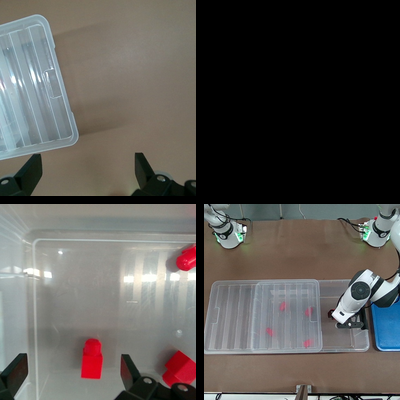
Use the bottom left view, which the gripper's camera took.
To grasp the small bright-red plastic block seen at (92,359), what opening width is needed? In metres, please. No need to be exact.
~0.03 metres
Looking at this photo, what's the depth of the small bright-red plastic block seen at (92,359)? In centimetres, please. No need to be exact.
~24 centimetres
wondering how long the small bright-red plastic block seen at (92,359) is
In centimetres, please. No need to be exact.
~6 centimetres
